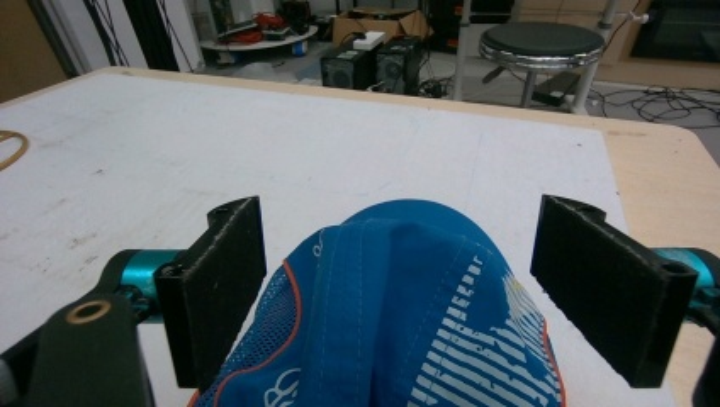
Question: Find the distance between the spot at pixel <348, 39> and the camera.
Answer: It's roughly 1835 mm from the lens.

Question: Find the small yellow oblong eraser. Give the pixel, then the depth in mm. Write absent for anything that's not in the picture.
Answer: absent

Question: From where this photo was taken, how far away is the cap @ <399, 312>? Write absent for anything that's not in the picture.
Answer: Somewhere near 117 mm.

